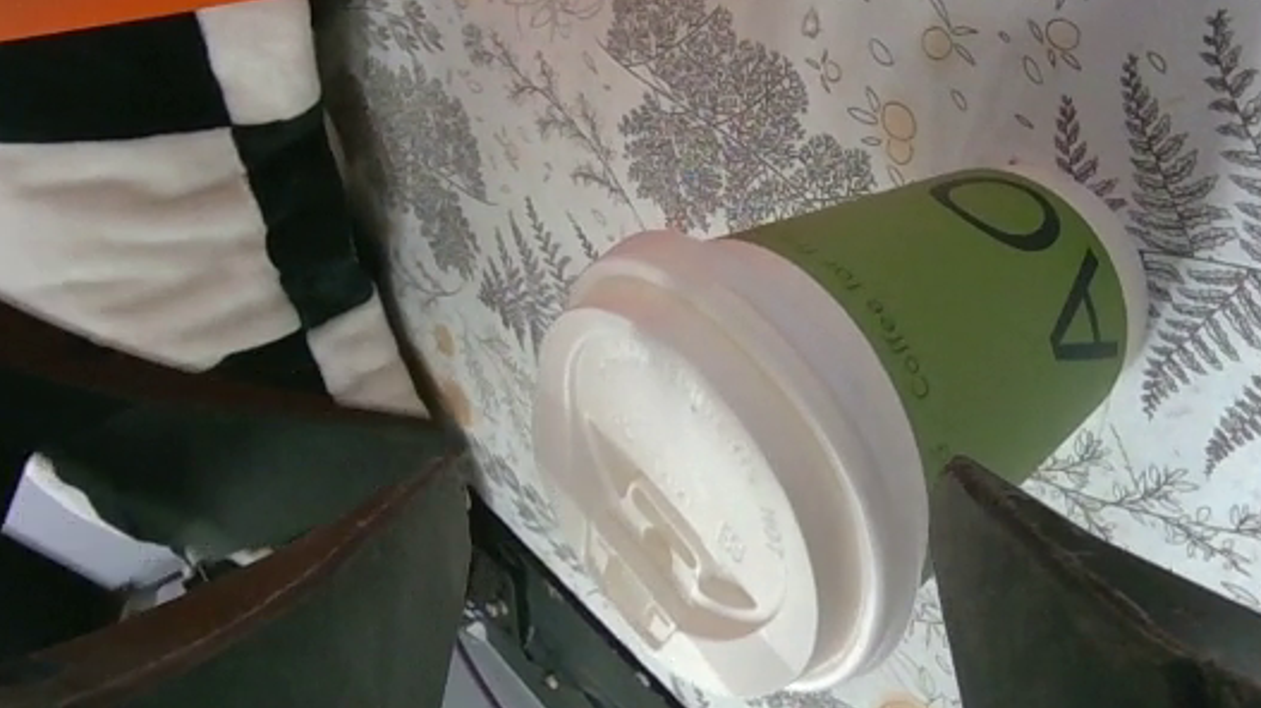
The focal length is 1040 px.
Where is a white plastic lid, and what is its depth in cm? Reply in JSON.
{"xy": [740, 501], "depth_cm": 16.9}
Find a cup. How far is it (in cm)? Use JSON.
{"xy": [860, 343], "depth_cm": 16.5}
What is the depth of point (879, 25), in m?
0.262
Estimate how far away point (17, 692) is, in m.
0.066
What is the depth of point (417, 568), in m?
0.121
